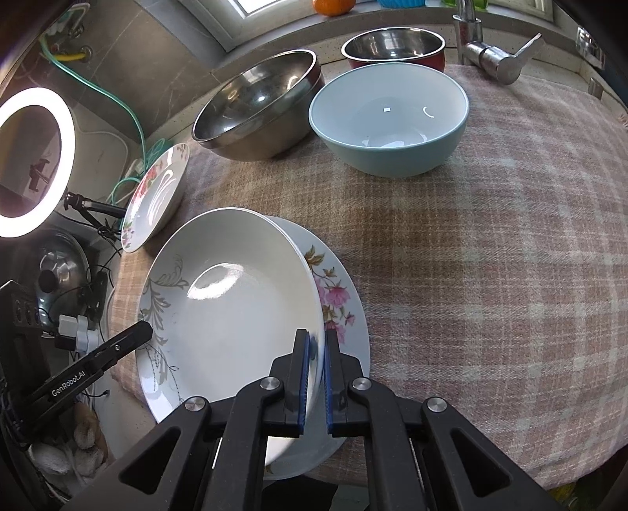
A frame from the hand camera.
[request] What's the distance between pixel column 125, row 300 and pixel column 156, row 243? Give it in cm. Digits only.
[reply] 11.8
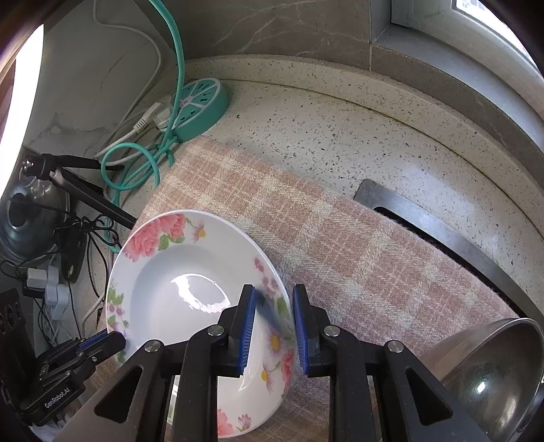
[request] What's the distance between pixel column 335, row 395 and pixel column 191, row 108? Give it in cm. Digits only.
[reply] 31.8
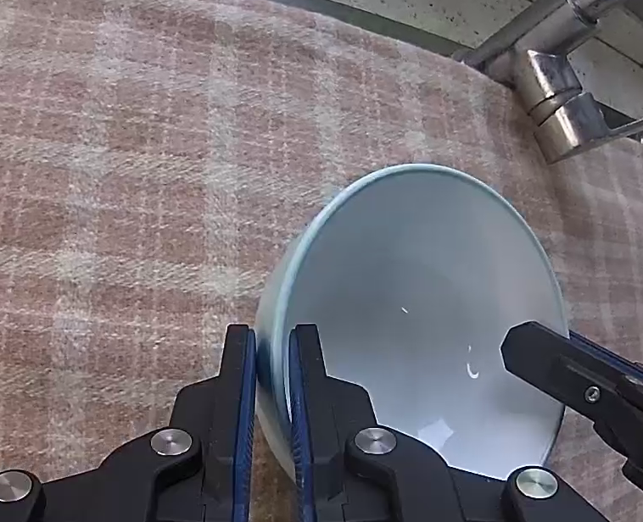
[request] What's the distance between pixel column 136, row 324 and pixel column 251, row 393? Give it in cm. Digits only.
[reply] 7.9
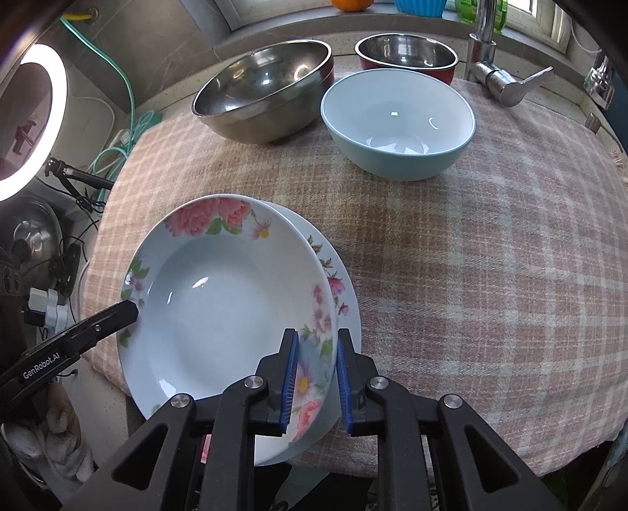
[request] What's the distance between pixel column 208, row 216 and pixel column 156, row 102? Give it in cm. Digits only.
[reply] 55.9
